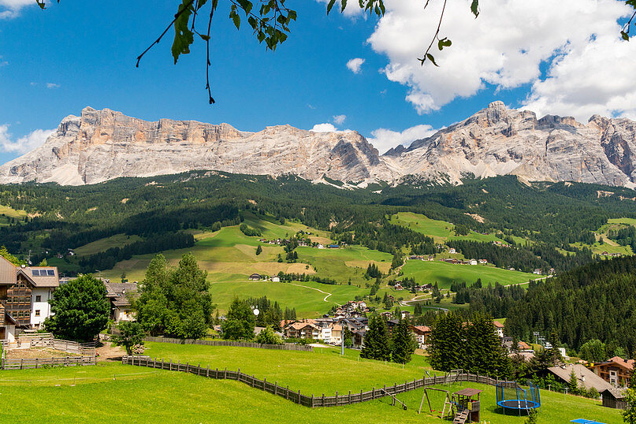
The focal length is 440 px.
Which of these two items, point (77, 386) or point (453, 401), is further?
point (453, 401)

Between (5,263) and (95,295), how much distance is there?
8.90 meters

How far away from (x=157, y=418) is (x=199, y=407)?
15.9ft

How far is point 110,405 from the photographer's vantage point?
77.3 feet

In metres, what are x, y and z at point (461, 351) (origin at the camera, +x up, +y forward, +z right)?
(-19.74, 59.71, 20.31)

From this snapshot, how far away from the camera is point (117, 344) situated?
47367mm

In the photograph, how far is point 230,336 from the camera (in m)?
69.1

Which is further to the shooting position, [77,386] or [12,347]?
[12,347]

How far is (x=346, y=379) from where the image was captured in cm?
4259

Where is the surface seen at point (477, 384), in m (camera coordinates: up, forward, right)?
(-19.07, 46.61, 17.68)

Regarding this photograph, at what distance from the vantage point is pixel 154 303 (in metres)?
59.4

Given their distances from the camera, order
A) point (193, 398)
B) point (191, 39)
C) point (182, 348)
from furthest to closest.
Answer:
point (182, 348), point (193, 398), point (191, 39)

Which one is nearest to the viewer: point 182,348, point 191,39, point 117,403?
point 191,39

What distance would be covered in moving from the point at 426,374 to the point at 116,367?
2929 cm

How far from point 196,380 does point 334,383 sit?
13189 millimetres

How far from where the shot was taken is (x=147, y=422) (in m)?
20.3

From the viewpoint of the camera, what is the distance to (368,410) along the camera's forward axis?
103 ft

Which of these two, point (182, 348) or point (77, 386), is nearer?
point (77, 386)

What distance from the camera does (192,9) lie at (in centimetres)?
322

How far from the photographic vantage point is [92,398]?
80.5 feet

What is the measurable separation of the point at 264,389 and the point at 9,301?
3274 centimetres

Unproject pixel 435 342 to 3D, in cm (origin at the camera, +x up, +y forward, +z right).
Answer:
(-1929, 6298, 1746)

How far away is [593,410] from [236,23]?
169ft
